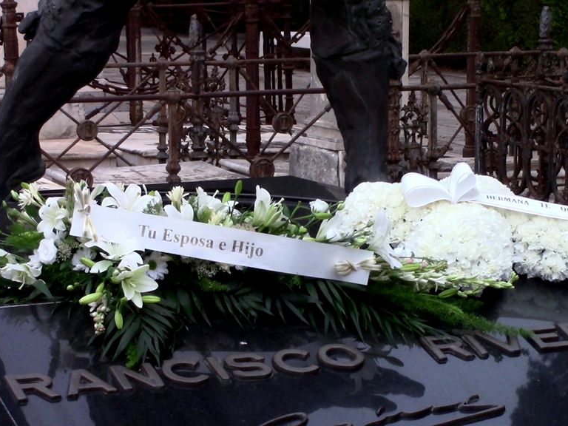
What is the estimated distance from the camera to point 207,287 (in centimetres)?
266

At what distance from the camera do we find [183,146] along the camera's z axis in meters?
9.17

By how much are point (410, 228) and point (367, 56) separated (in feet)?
2.42

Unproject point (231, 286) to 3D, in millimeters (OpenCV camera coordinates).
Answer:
(-124, 175, 2717)

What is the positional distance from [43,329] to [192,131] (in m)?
6.16

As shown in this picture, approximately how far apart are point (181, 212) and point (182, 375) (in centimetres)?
43

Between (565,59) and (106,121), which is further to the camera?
(106,121)

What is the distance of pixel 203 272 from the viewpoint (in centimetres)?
267

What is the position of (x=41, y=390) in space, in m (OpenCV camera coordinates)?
(-0.50, 0.37, 2.39)

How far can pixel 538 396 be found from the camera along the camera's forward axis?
257cm

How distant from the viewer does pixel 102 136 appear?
1073 cm

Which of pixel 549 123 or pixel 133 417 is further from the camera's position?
pixel 549 123

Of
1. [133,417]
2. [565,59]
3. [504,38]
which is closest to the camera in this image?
[133,417]

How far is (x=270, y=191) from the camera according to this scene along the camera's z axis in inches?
160

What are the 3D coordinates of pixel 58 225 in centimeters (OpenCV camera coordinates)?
(-53, 3, 270)

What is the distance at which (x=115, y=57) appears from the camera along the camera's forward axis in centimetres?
1597

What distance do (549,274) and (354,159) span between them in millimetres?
819

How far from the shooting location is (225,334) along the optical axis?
8.66 feet

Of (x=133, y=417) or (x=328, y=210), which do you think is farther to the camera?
(x=328, y=210)

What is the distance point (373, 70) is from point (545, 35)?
640 cm

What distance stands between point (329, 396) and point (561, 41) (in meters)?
14.5

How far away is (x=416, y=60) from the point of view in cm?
991

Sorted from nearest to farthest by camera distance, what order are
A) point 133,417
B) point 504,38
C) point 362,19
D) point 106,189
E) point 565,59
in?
point 133,417 < point 106,189 < point 362,19 < point 565,59 < point 504,38
